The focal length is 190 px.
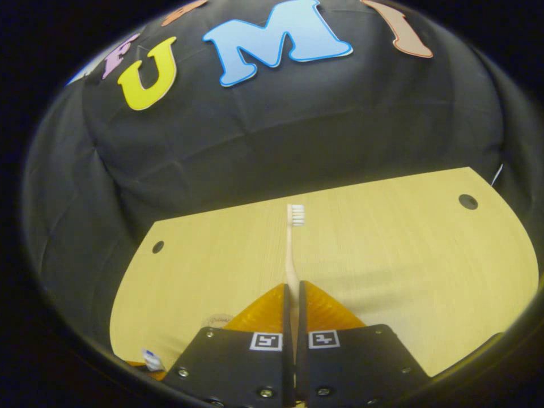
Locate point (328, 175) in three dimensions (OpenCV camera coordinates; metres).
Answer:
(0.170, -0.100, 0.527)

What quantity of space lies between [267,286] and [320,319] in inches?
9.42

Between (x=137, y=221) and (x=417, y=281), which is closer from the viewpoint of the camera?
(x=417, y=281)

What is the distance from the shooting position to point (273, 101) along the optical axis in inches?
15.93

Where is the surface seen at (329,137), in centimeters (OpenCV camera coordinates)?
(15.1, -20.7, 44.6)

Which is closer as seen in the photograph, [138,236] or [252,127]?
[252,127]

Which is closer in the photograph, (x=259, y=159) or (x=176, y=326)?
(x=176, y=326)

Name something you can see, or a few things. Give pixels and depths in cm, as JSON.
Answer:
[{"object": "toothbrush", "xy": [293, 276], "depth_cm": 15.5}]

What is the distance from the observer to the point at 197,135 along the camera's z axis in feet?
1.667

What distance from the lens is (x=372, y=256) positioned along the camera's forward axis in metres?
0.273

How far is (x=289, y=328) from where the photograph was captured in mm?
78

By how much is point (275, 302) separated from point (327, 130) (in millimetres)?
465

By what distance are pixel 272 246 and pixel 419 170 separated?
0.549m

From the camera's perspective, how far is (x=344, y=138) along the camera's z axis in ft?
1.440

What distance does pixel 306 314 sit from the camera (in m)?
0.091

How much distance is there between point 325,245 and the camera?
0.334 m

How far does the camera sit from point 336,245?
0.324m

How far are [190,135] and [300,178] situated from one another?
1.301 ft
